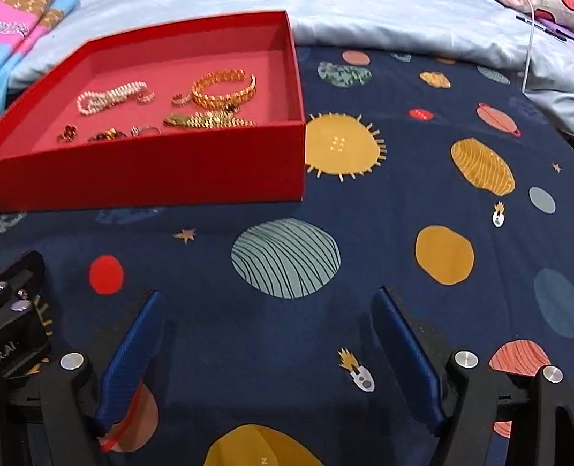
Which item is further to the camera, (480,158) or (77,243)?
(480,158)

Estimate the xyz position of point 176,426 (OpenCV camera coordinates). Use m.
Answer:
(-0.042, 0.077, 0.109)

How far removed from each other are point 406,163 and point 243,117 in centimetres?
12.4

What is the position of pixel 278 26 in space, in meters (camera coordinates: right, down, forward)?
(-0.006, -0.219, 0.305)

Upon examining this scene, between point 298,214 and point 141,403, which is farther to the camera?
point 298,214

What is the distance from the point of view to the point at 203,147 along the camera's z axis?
14.8cm

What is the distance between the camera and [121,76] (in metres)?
0.307

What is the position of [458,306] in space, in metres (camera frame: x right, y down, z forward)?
(0.080, 0.035, 0.138)

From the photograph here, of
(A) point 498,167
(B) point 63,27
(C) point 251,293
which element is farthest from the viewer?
(B) point 63,27

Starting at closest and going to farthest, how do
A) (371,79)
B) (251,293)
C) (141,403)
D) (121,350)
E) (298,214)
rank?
(121,350) → (141,403) → (251,293) → (298,214) → (371,79)

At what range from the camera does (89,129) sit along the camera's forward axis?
9.59 inches

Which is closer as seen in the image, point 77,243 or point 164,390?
point 164,390

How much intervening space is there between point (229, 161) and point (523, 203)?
187mm

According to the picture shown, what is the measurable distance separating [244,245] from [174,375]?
0.229 feet

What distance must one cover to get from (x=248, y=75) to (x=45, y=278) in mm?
246

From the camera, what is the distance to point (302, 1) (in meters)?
0.382

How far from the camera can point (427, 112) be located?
24.4cm

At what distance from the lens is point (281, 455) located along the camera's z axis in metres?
0.103

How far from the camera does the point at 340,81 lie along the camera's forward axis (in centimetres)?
27.5

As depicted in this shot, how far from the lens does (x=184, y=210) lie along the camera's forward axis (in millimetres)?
175

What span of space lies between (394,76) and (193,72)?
204 mm

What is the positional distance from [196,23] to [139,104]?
0.119m

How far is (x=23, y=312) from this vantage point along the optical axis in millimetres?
79
